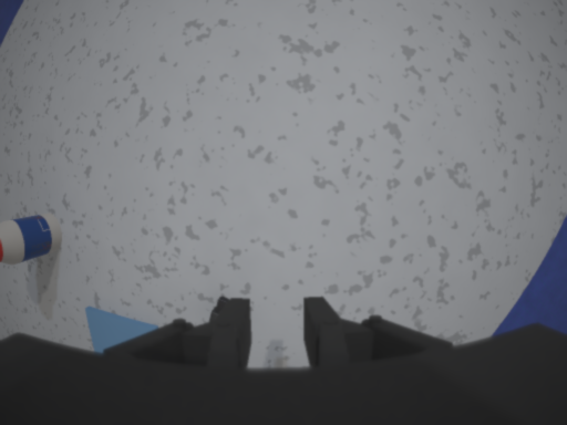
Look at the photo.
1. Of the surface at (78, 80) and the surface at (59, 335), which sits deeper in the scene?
the surface at (59, 335)
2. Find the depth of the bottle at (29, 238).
approx. 0.198 m
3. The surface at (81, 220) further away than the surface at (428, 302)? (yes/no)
yes
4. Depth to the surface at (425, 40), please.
approx. 0.180 m
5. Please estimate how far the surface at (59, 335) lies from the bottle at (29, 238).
approx. 0.153 m
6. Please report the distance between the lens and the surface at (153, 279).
approx. 0.232 m
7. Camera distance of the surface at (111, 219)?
approx. 0.231 m
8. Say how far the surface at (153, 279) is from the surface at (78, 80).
approx. 0.213 m
